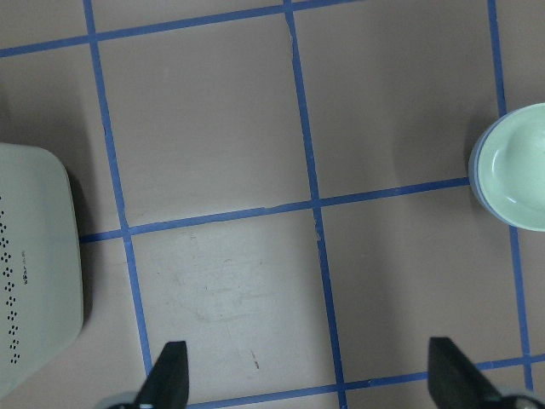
<question>How far do the fingertips need to slide left or right to match up with the green bowl seen at (x=520, y=167)? A rough figure will do. If something is missing from the image, reply 'none'.</question>
<answer>Approximately 0.28 meters right.</answer>
